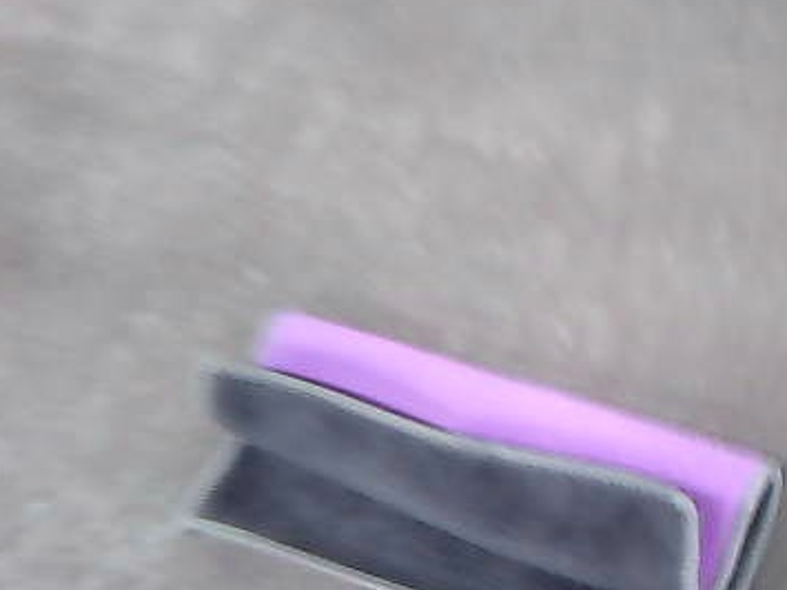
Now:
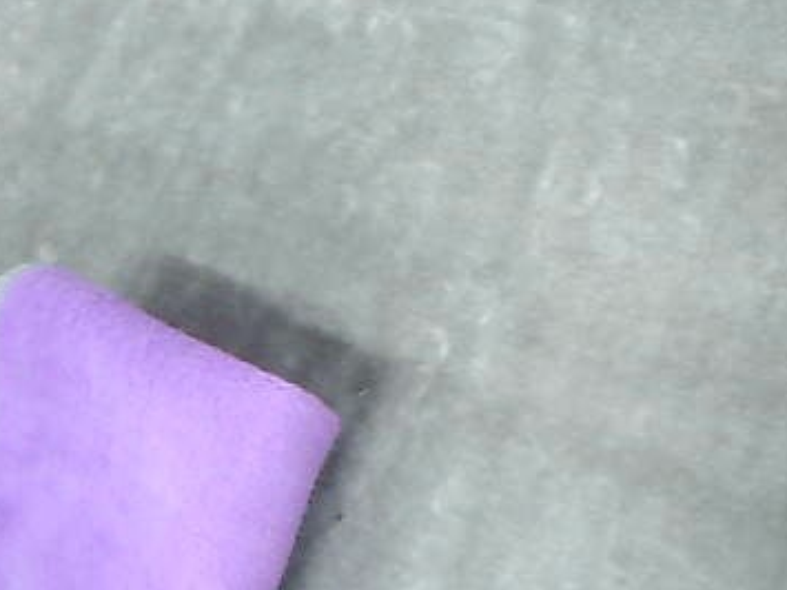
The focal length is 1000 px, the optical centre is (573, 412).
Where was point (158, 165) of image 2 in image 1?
[346, 221]
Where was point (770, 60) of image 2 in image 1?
[775, 182]
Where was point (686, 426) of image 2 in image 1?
[729, 382]
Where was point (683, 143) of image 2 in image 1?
[723, 224]
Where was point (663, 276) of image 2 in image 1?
[713, 298]
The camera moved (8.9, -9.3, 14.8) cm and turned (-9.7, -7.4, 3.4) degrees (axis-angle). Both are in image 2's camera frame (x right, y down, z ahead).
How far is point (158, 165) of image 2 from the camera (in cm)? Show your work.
Same point in image 1: (346, 221)
Lens distortion: small
Without the rotation = (346, 221) rotated by (9.7, 7.4, -3.4) degrees = (455, 55)
Parallax in x = 455 - 158 = 297 px
Pixels from centre = 455 - 573 = -118 px
Depth = (focal length * move right - pixels from centre * move ahead) / parallax = (1000 * 8.9 - (-118) * 14.8) / 297 = (8900 - (-1746.4)) / 297 = 10646.4 / 297 = 35.8 cm
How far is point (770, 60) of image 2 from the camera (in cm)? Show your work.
Same point in image 1: (775, 182)
Lens distortion: small
Without the rotation = (775, 182) rotated by (9.7, 7.4, -3.4) degrees = (909, -35)
Parallax in x = 909 - 770 = 139 px
Pixels from centre = 909 - 573 = 336 px
Depth = (focal length * move right - pixels from centre * move ahead) / parallax = (1000 * 8.9 - 336 * 14.8) / 139 = (8900 - 4972.8) / 139 = 3927.2 / 139 = 28.3 cm
